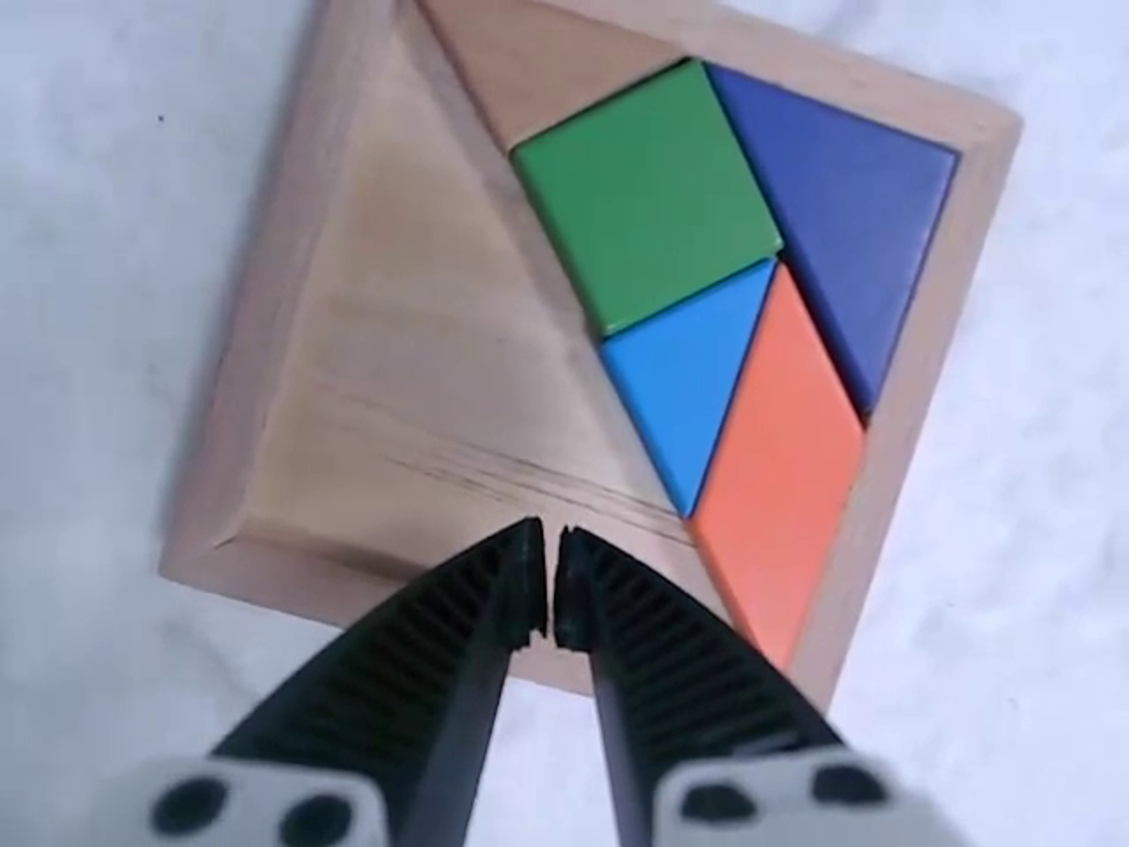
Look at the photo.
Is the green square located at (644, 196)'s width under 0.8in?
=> Nope.
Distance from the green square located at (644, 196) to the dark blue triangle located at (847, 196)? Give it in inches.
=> 1.4in.
